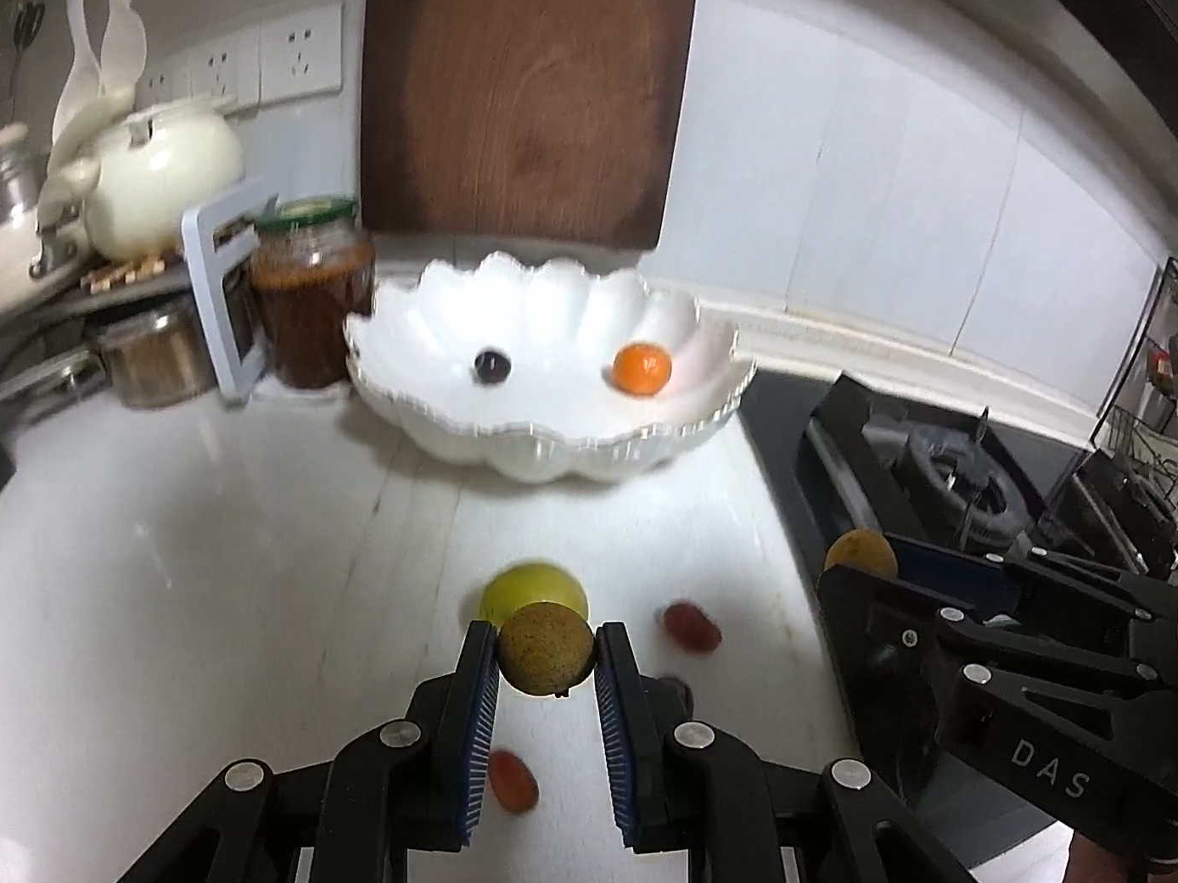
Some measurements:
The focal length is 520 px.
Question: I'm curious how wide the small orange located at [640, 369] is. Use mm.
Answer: The real width of the small orange located at [640, 369] is roughly 46mm.

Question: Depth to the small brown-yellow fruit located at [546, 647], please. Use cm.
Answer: The distance between the lens and the small brown-yellow fruit located at [546, 647] is 10.8cm.

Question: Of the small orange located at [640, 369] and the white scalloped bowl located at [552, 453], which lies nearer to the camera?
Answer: Of the small orange located at [640, 369] and the white scalloped bowl located at [552, 453], the camera is closer to the white scalloped bowl.

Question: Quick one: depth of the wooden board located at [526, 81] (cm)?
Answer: From the lens, the wooden board located at [526, 81] is about 31.7cm away.

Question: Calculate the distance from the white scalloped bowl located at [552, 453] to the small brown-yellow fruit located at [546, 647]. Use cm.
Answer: The estimated distance from the small brown-yellow fruit located at [546, 647] to the white scalloped bowl located at [552, 453] is 16.5cm.

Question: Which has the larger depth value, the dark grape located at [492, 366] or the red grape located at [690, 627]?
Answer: Of the dark grape located at [492, 366] and the red grape located at [690, 627], the more remote from the camera is the dark grape.

